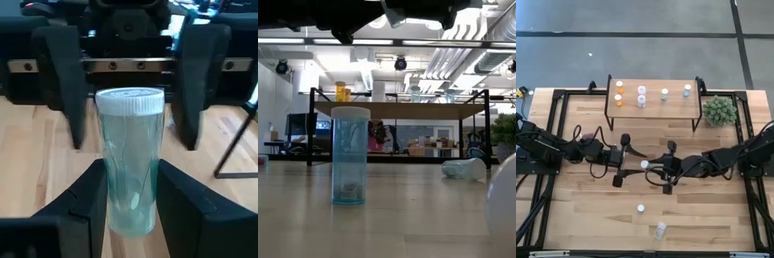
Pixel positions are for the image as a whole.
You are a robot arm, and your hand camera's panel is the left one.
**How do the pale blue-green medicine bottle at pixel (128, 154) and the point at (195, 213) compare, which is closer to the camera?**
the point at (195, 213)

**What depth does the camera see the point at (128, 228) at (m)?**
about 0.102 metres

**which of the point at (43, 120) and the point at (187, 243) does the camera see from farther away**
the point at (43, 120)

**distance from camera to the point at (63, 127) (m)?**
about 0.458 metres

